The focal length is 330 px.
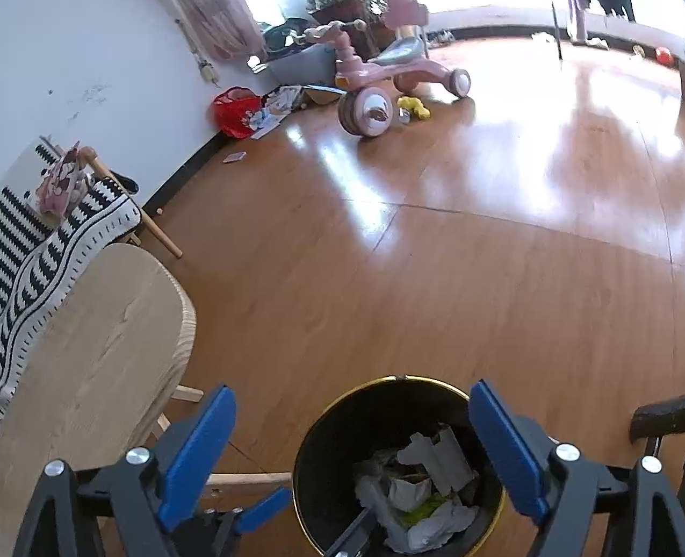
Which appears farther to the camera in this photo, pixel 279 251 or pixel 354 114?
pixel 354 114

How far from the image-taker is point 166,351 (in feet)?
0.878

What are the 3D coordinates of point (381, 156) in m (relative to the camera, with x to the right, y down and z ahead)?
(0.144, -0.464, 1.186)

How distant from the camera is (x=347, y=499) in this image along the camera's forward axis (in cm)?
40.7

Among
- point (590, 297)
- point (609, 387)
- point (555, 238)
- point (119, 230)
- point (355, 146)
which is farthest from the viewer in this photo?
point (355, 146)

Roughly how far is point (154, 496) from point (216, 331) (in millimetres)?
930

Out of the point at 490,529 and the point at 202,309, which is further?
the point at 202,309

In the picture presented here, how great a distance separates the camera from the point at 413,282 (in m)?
0.767

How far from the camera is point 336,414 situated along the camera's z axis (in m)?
0.376

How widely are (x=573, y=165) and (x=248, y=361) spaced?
1130 mm

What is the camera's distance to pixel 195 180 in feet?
6.106

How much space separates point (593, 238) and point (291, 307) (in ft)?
2.648

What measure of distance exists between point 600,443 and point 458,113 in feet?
4.278

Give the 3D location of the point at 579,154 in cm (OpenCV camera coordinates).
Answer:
(78.4, -43.1, 83.1)

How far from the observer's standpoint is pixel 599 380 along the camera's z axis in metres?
0.454

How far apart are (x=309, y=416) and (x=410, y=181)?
76.4 cm

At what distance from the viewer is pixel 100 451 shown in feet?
0.734

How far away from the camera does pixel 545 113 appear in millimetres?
1041

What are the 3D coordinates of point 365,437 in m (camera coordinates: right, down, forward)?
(0.032, 0.227, 0.431)

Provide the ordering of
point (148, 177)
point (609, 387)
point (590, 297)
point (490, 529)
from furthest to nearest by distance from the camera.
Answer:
point (148, 177)
point (590, 297)
point (609, 387)
point (490, 529)

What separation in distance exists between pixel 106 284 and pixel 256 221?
0.817m

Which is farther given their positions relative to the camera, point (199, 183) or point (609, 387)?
point (199, 183)

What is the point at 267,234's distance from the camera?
3.709 ft
